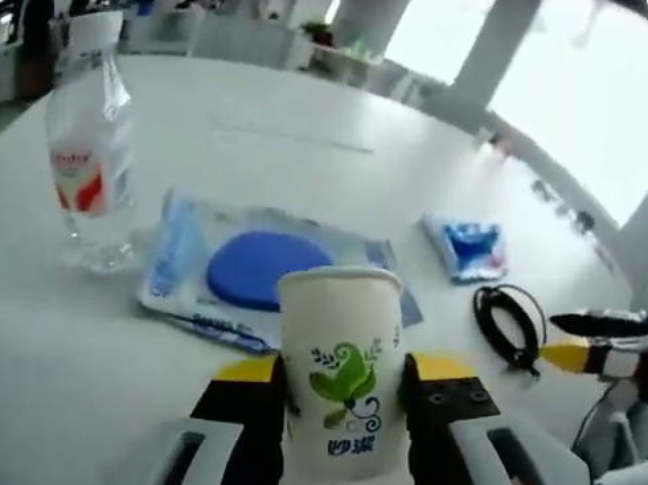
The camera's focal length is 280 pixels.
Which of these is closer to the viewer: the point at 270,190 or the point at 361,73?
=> The point at 270,190.
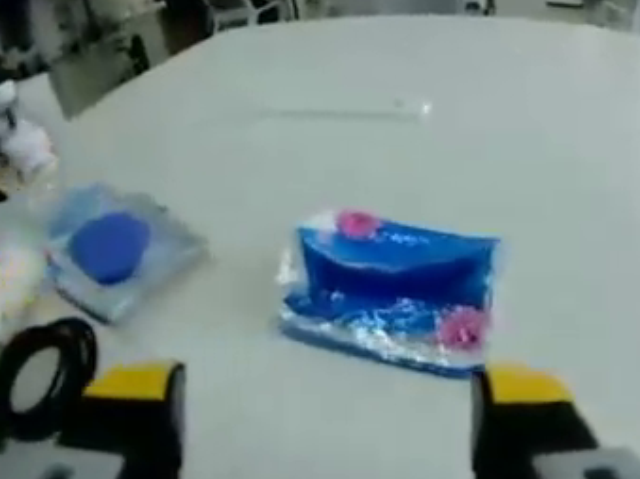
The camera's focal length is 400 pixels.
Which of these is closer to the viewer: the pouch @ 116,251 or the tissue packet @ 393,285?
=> The tissue packet.
